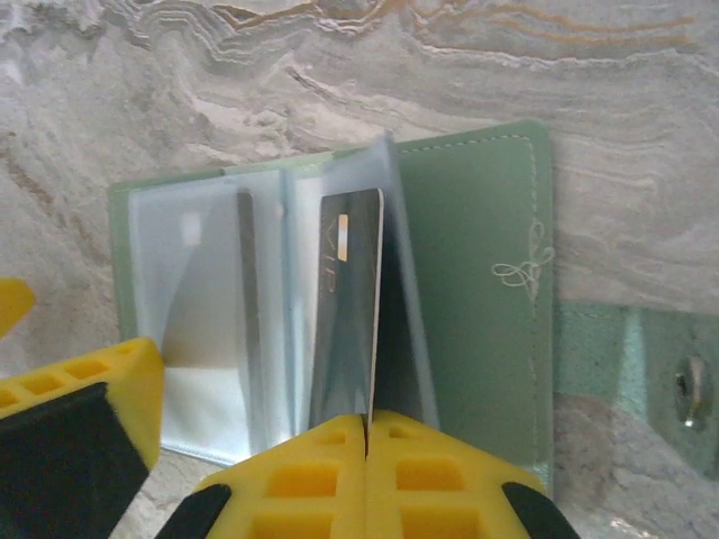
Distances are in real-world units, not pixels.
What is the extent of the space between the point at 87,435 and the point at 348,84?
120 mm

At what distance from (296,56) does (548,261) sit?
0.320ft

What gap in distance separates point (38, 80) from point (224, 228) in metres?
0.147

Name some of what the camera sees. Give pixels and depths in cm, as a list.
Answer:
- strap (617, 349): 9.7 cm
- metal snap (691, 393): 9.1 cm
- thin dark strip (249, 291): 14.6 cm

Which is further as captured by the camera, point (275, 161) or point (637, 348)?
point (275, 161)

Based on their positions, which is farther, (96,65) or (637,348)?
(96,65)

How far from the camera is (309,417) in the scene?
0.444 ft

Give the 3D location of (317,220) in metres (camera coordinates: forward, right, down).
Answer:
(0.133, -0.013, -0.015)

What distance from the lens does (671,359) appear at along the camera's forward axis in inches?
3.63

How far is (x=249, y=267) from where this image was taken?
0.146 meters

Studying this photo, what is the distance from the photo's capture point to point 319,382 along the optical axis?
0.128 metres

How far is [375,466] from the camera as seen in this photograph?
0.225ft

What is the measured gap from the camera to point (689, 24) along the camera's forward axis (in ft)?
0.292

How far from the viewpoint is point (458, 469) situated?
6.9 cm

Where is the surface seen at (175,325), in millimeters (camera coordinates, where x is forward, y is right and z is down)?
(163, -69, 21)

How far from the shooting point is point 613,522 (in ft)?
0.322

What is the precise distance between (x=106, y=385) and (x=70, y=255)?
4.37 inches
